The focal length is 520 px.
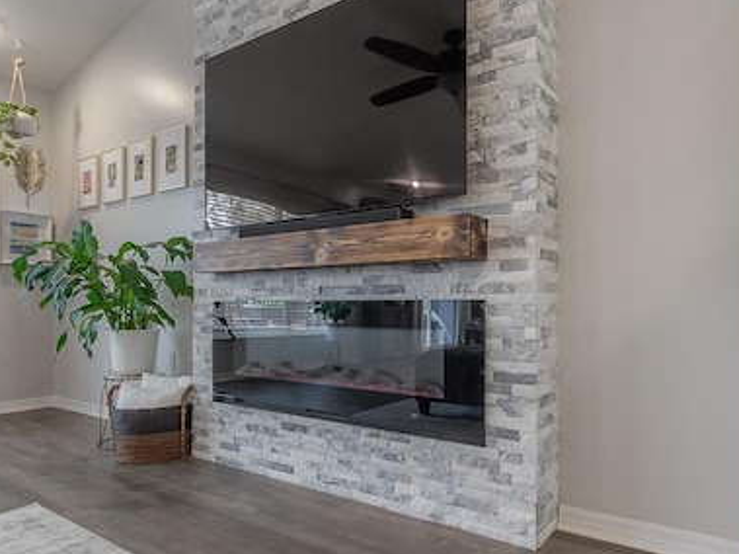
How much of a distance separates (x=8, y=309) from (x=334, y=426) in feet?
11.6

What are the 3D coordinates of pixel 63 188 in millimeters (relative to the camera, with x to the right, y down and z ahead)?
(-2480, -718, 4809)

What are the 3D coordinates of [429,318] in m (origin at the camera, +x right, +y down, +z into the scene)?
(0.25, 0.17, 2.03)

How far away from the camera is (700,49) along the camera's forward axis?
5.43ft

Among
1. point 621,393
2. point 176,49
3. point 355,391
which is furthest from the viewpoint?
point 176,49

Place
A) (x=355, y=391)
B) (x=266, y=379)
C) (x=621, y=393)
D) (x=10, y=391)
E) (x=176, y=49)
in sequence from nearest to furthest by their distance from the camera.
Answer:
(x=621, y=393)
(x=355, y=391)
(x=266, y=379)
(x=176, y=49)
(x=10, y=391)

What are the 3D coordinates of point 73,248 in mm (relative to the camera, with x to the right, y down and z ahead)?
(-1762, -158, 3502)

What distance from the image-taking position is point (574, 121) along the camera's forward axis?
193cm

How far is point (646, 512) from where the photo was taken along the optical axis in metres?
1.67

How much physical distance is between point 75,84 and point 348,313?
3.67 m

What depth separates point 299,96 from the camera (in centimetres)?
252

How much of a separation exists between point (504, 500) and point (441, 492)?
27cm

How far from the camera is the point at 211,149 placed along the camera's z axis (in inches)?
116

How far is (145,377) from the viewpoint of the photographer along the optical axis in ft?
10.6

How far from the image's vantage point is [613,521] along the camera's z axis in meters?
1.74

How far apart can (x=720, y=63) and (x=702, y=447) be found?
50.8 inches

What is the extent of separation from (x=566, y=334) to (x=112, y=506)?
2029 millimetres

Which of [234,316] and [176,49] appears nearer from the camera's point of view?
[234,316]

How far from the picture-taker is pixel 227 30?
3.05m

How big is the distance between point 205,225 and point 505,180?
1.79 meters

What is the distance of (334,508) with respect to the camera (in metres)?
2.20

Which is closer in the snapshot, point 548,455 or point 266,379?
point 548,455
